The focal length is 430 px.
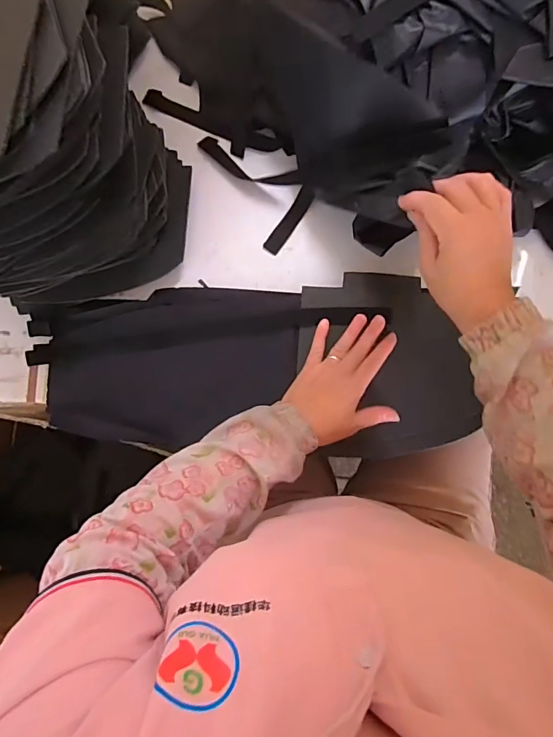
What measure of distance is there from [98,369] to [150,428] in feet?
0.327

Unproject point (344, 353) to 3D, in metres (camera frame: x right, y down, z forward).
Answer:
(0.078, -0.017, 0.491)

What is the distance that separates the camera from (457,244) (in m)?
0.361

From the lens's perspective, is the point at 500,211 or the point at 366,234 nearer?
the point at 500,211

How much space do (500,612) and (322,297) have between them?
1.185 ft

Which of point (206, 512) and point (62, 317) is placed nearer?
point (206, 512)

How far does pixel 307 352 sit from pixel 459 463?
9.96 inches

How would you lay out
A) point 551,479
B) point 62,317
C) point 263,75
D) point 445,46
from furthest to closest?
point 62,317 > point 263,75 > point 445,46 > point 551,479

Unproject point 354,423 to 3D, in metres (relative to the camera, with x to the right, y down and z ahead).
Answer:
(0.085, 0.061, 0.472)

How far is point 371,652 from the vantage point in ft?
0.760

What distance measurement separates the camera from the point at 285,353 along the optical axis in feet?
1.696

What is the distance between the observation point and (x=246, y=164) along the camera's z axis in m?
0.570

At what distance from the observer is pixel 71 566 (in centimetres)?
32.2

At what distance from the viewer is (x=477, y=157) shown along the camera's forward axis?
50.2 cm

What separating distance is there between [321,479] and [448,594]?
0.352 meters

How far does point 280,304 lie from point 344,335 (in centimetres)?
8.9

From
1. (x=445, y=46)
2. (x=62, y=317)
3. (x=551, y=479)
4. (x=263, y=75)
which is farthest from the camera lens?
(x=62, y=317)

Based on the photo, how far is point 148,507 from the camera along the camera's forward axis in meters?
0.370

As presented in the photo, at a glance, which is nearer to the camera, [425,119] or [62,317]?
[425,119]

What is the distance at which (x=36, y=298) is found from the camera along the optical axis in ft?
1.826

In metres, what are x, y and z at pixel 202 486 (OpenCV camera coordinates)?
(-0.068, 0.109, 0.398)

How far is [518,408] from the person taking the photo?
361mm

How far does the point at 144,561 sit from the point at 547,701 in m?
0.269
